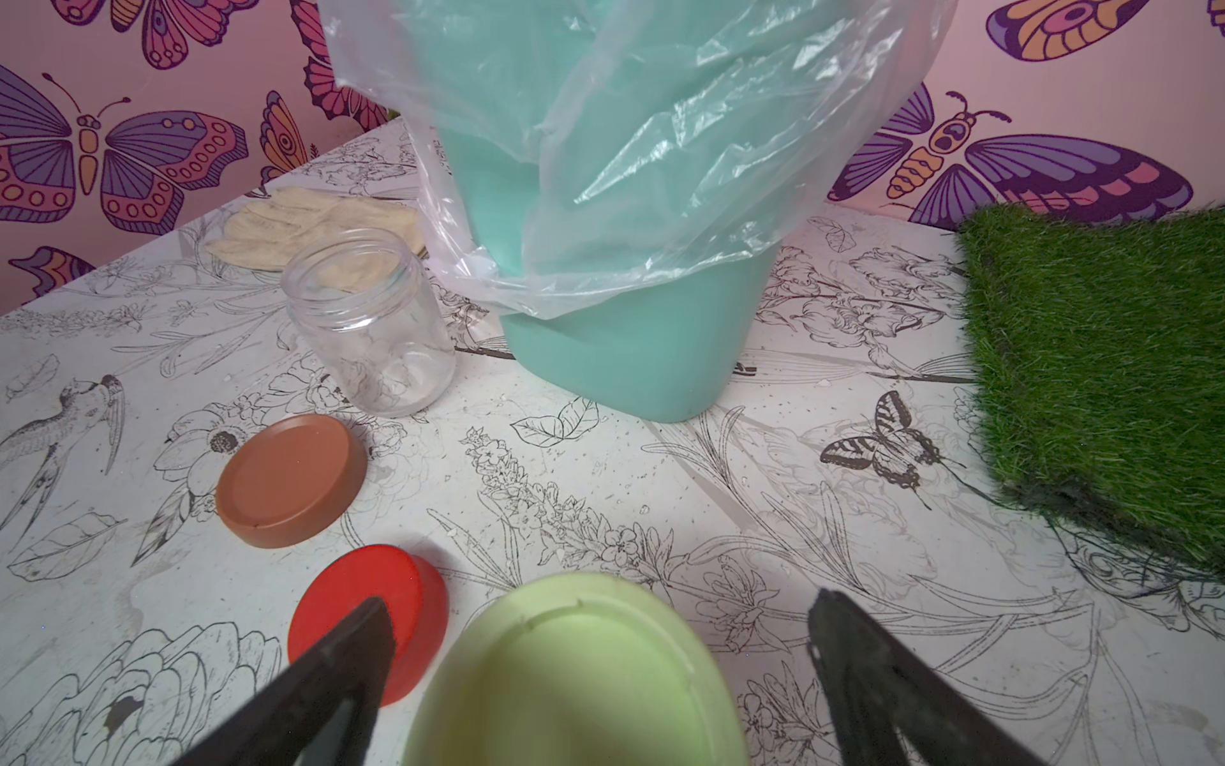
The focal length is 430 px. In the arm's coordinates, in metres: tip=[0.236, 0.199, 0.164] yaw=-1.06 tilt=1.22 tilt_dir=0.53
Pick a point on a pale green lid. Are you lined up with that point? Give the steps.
Pale green lid: pixel (580, 676)
Where the gripper would land if it went straight down: (608, 652)
Error right in the picture ≈ -0.007 m
Error up in the picture ≈ -0.004 m
Picture right, in the arm's axes = (cos(yaw), sin(yaw)) = (cos(-1.06), sin(-1.06)) = (0.489, -0.872)
Picture up, in the arm's axes = (-sin(yaw), cos(yaw)) = (0.872, 0.489)
Move = error right * picture right + error up * picture up = -0.007 * (0.489, -0.872) + (-0.004) * (0.872, 0.489) = (-0.007, 0.004) m
Goal = tip + move = (0.236, 0.199) + (-0.007, 0.004) = (0.229, 0.203) m
Distance to move = sqrt((-0.007)^2 + 0.004^2) = 0.008 m
Lined up (within 0.02 m)? 0.008 < 0.02, so yes
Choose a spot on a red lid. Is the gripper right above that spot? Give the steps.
Red lid: pixel (376, 570)
Where the gripper would land if it went straight down: (608, 652)
Error right in the picture ≈ -0.126 m
Error up in the picture ≈ 0.058 m
Picture right, in the arm's axes = (cos(yaw), sin(yaw)) = (cos(-1.06), sin(-1.06)) = (0.489, -0.872)
Picture up, in the arm's axes = (-sin(yaw), cos(yaw)) = (0.872, 0.489)
Move = error right * picture right + error up * picture up = -0.126 * (0.489, -0.872) + 0.058 * (0.872, 0.489) = (-0.011, 0.138) m
Goal = tip + move = (0.236, 0.199) + (-0.011, 0.138) = (0.225, 0.337) m
Distance to move = sqrt((-0.011)^2 + 0.138^2) = 0.138 m
Lined up (within 0.02 m)? 0.138 >= 0.02, so no
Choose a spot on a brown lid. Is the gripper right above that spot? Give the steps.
Brown lid: pixel (291, 480)
Where the gripper would land if it went straight down: (608, 652)
Error right in the picture ≈ -0.205 m
Error up in the picture ≈ 0.114 m
Picture right, in the arm's axes = (cos(yaw), sin(yaw)) = (cos(-1.06), sin(-1.06)) = (0.489, -0.872)
Picture up, in the arm's axes = (-sin(yaw), cos(yaw)) = (0.872, 0.489)
Move = error right * picture right + error up * picture up = -0.205 * (0.489, -0.872) + 0.114 * (0.872, 0.489) = (-0.001, 0.235) m
Goal = tip + move = (0.236, 0.199) + (-0.001, 0.235) = (0.235, 0.434) m
Distance to move = sqrt((-0.001)^2 + 0.235^2) = 0.235 m
Lined up (within 0.02 m)? 0.235 >= 0.02, so no
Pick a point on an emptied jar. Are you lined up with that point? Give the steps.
Emptied jar: pixel (363, 307)
Where the gripper would land if it went straight down: (608, 652)
Error right in the picture ≈ -0.144 m
Error up in the picture ≈ 0.172 m
Picture right, in the arm's axes = (cos(yaw), sin(yaw)) = (cos(-1.06), sin(-1.06)) = (0.489, -0.872)
Picture up, in the arm's axes = (-sin(yaw), cos(yaw)) = (0.872, 0.489)
Move = error right * picture right + error up * picture up = -0.144 * (0.489, -0.872) + 0.172 * (0.872, 0.489) = (0.080, 0.210) m
Goal = tip + move = (0.236, 0.199) + (0.080, 0.210) = (0.316, 0.409) m
Distance to move = sqrt(0.080^2 + 0.210^2) = 0.225 m
Lined up (within 0.02 m)? 0.225 >= 0.02, so no
